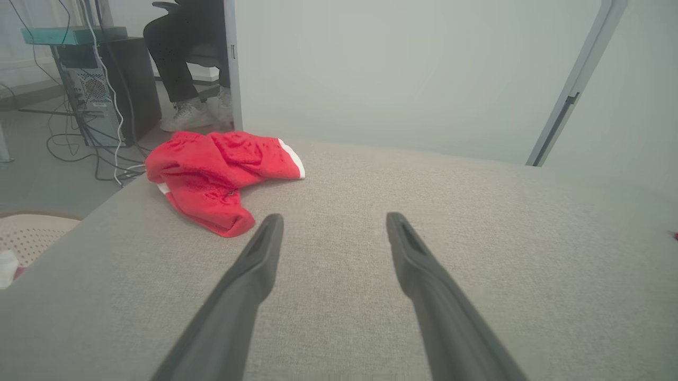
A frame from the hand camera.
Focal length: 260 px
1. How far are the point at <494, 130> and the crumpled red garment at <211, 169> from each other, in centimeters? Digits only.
84
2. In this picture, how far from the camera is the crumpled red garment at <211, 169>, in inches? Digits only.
11
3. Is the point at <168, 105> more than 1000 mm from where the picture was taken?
Yes.
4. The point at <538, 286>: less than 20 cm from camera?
No.
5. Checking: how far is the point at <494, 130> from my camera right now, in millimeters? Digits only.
807
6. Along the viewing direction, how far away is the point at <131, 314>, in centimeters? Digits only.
20
